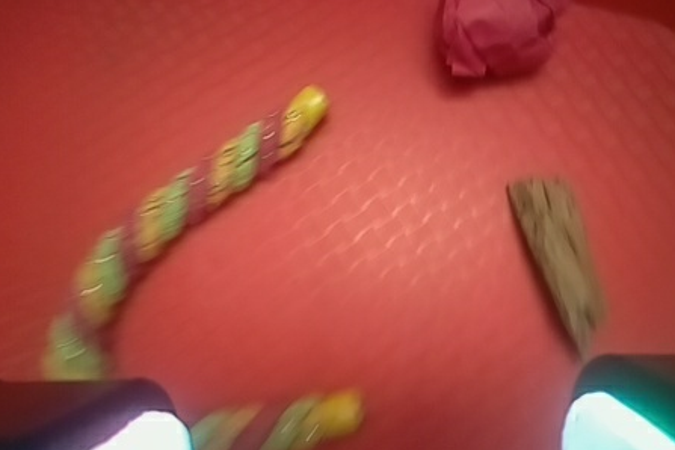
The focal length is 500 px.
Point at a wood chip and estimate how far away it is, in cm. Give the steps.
Location: (559, 257)
Edges: (532, 177), (594, 332)
Apparent span = sqrt((594 - 532)^2 + (332 - 177)^2) = 167 px
Actual span: about 6.1 cm
Distance = focal length * actual span / apparent span = 500 * 6.1 / 167 = 18.3 cm
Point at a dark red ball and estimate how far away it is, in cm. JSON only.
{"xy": [505, 6], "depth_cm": 16.7}
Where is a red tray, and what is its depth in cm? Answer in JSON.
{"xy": [126, 3], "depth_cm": 20.3}
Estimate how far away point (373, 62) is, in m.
0.199
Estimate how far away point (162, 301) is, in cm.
18.6
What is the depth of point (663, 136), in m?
0.195
